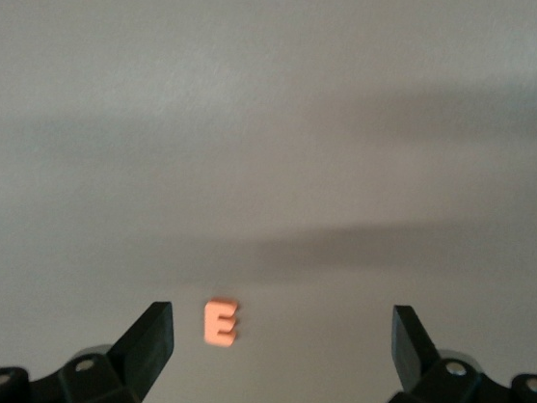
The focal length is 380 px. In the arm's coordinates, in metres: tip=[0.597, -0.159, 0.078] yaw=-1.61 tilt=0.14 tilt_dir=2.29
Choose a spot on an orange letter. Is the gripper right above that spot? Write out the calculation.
Orange letter: pixel (221, 334)
Spot straight below the gripper: (303, 252)
Offset right in the image: about -0.059 m
Offset up in the image: about -0.060 m
Image right, in the arm's axes = (cos(yaw), sin(yaw)) = (cos(-1.61), sin(-1.61)) = (-0.039, -0.999)
Image up, in the arm's axes = (-sin(yaw), cos(yaw)) = (0.999, -0.039)
Move = offset right * image right + offset up * image up = -0.059 * (-0.039, -0.999) + (-0.060) * (0.999, -0.039) = (-0.058, 0.061) m
New position = tip + move = (0.597, -0.159) + (-0.058, 0.061) = (0.539, -0.098) m
Distance to move = sqrt((-0.058)^2 + 0.061^2) = 0.084 m
Lined up (within 0.02 m)? 0.084 >= 0.02, so no
